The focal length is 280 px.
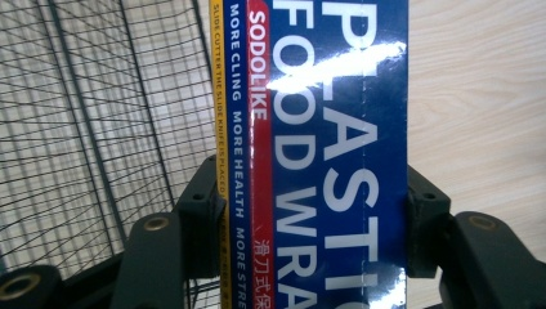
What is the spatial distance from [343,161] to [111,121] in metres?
0.292

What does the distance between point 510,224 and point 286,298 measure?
42.6cm

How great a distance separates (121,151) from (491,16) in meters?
0.454

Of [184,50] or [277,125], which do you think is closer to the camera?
[277,125]

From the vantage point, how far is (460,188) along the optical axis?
34.8 centimetres

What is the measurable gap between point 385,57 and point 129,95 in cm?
28.7

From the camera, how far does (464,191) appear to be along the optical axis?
0.349 m

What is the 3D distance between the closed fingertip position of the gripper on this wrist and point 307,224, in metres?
0.043

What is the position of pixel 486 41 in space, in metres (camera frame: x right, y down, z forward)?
(0.257, -0.136, 0.334)

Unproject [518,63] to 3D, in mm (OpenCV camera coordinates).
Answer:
(302, -112, 342)

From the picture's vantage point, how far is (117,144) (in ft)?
0.971

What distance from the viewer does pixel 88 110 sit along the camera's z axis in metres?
0.289

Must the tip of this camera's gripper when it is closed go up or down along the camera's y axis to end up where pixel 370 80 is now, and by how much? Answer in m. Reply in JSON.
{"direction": "up", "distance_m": 0.027}

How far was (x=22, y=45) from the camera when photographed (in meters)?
0.277

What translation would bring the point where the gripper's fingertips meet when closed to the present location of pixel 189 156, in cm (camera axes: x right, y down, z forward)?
(-10.1, -0.6, 19.3)

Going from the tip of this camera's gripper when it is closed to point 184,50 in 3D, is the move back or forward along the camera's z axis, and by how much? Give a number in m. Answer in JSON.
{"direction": "forward", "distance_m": 0.181}

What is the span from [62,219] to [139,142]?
0.117m

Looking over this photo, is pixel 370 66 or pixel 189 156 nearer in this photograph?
pixel 370 66

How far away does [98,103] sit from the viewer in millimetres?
290

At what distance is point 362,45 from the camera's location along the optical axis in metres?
0.071

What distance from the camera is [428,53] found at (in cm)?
32.7

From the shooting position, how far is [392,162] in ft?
0.246

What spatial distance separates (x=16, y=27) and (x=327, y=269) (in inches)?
14.55

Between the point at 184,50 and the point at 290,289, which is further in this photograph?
the point at 184,50

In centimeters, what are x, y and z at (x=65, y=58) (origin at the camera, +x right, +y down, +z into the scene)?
(-21.2, -9.8, 28.2)
